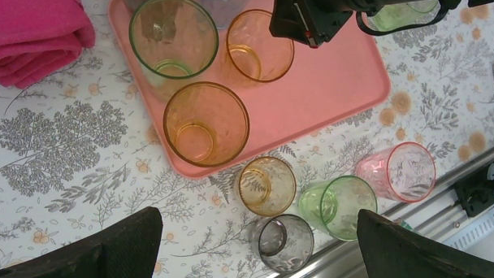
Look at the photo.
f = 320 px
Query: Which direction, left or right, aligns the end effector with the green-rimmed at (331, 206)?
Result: right
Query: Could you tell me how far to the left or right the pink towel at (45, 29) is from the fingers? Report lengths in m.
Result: 0.227 m to the left
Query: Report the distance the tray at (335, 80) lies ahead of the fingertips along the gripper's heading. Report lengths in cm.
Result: about 36.2 cm
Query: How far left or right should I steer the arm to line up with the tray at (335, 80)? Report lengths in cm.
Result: 12.2 cm to the right
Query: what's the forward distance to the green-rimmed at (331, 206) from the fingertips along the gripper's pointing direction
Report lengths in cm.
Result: about 19.7 cm
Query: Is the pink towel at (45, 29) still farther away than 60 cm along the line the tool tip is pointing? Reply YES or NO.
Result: NO
